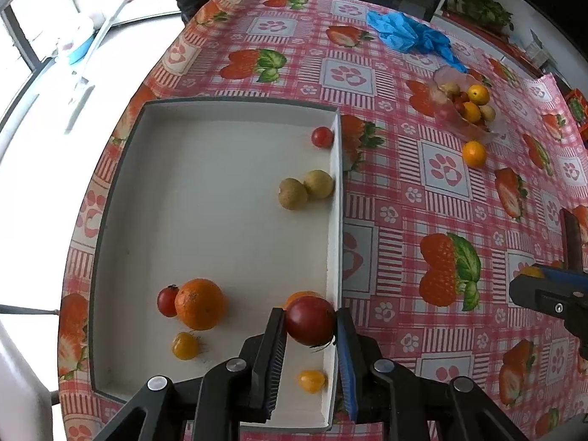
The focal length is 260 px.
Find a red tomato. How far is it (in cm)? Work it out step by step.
Location: (309, 315)
Edge pixels: (310, 296), (310, 346)
Size in the image = 346 - 296 = 50 px
Physical size ≈ 2.3 cm
Depth = focal length × physical size / size in the image = 260 × 2.3 / 50 = 12.0 cm
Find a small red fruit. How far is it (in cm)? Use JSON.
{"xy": [166, 296], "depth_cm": 18.7}
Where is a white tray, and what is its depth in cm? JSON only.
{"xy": [194, 208], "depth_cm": 22.8}
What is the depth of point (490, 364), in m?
0.232
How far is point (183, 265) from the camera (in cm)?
21.5
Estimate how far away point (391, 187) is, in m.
0.265
